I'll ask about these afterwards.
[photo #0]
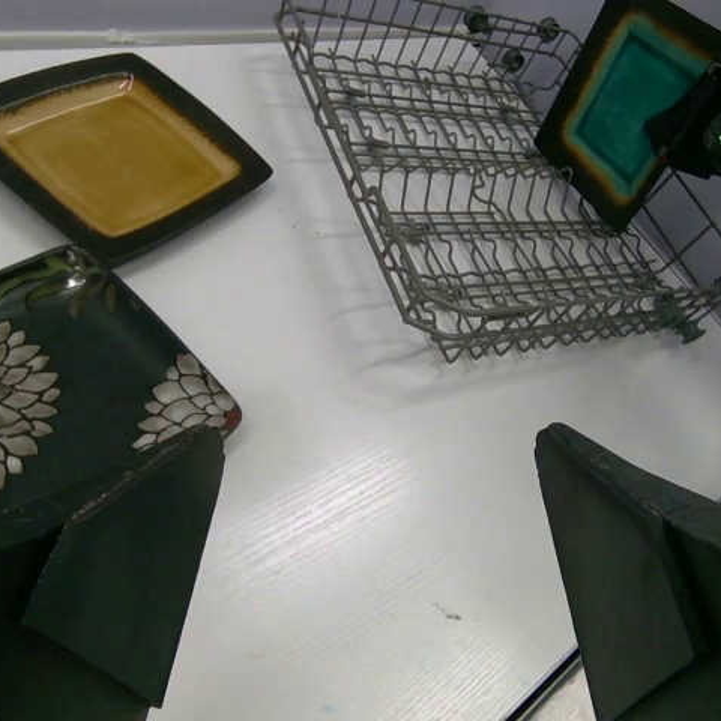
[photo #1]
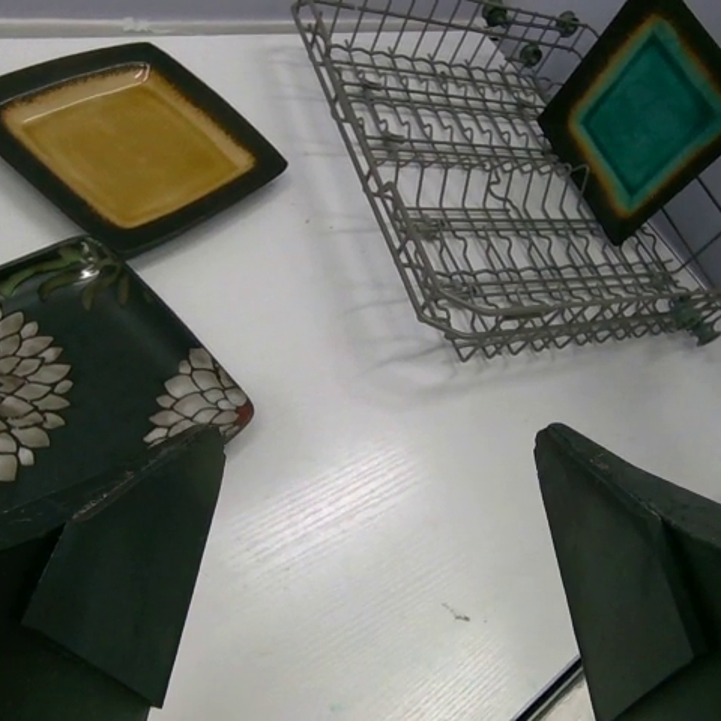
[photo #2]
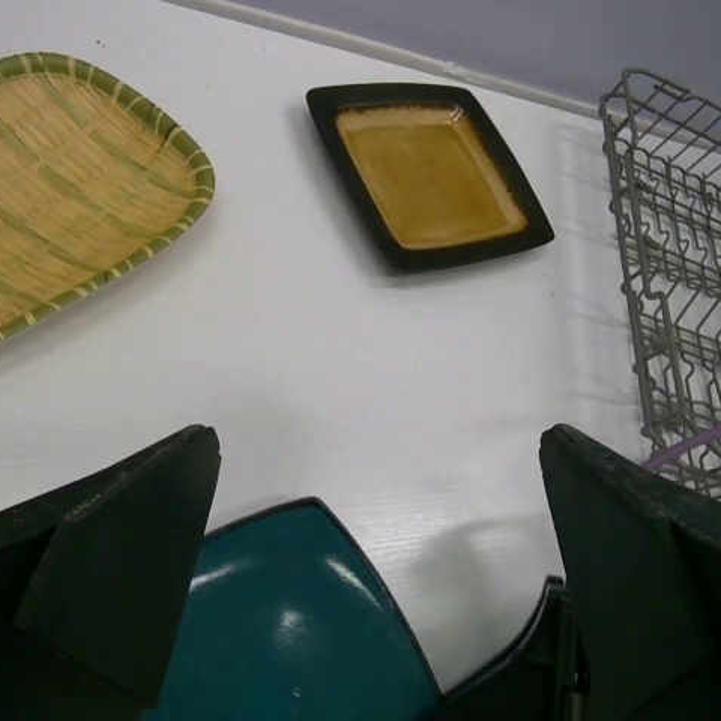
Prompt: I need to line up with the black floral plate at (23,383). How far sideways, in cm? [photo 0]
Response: left: 24.4

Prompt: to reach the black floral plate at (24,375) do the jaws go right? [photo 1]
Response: no

